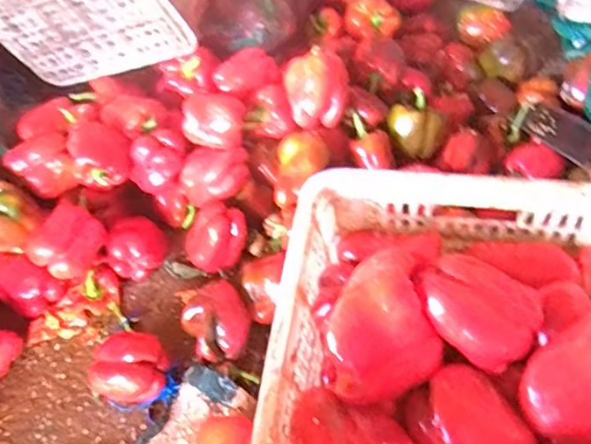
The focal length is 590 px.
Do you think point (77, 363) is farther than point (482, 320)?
Yes

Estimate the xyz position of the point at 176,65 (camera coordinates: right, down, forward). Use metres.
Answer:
(-0.208, -0.274, 1.056)

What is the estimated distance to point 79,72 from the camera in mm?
1104

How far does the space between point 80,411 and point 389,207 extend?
549 mm

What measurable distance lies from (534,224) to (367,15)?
0.677m

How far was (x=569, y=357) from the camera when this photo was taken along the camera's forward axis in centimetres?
51.7

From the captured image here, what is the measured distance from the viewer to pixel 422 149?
1008 mm

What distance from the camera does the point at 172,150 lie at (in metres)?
1.006

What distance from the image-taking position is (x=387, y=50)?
1.083 meters

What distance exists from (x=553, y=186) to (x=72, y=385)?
2.363ft

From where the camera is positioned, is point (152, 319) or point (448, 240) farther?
point (152, 319)

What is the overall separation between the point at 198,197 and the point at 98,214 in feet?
0.526

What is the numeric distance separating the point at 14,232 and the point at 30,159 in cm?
12.2

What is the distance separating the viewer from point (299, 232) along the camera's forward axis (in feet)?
1.938

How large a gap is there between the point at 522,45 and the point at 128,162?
30.65 inches

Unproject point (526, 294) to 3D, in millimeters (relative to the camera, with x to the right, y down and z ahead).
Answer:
(224, 70, 562)

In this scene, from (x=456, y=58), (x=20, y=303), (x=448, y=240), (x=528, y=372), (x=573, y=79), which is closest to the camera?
(x=528, y=372)

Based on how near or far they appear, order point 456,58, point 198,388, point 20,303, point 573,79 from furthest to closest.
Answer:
point 456,58 > point 573,79 > point 20,303 > point 198,388

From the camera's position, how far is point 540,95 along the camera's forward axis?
110.0 cm

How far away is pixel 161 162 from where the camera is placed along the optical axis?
1008 mm

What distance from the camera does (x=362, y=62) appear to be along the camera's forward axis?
1.060 metres

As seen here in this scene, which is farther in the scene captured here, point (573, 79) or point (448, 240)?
point (573, 79)

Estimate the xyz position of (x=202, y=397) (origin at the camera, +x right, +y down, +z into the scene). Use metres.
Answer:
(-0.131, 0.246, 0.841)
